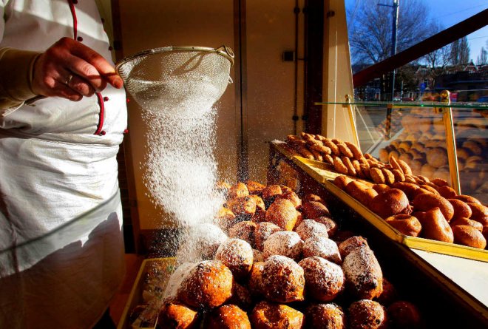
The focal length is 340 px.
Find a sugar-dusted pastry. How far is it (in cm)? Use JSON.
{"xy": [206, 285], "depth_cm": 40.4}
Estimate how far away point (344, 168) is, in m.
0.84
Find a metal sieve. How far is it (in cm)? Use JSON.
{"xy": [176, 75], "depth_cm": 60.5}
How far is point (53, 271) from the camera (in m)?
0.61
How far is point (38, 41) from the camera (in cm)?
58.4
